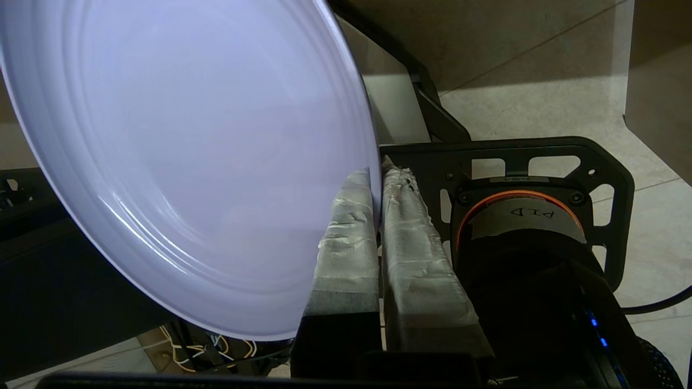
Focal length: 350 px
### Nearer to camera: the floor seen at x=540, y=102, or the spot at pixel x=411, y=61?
the spot at pixel x=411, y=61

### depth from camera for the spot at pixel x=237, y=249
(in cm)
21.8 centimetres

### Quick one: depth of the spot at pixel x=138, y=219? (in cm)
23.0 centimetres

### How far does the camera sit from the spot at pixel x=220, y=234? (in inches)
8.7 inches

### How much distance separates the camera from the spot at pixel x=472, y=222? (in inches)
10.1 inches

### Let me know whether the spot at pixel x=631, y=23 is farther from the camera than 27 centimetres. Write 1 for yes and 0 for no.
1

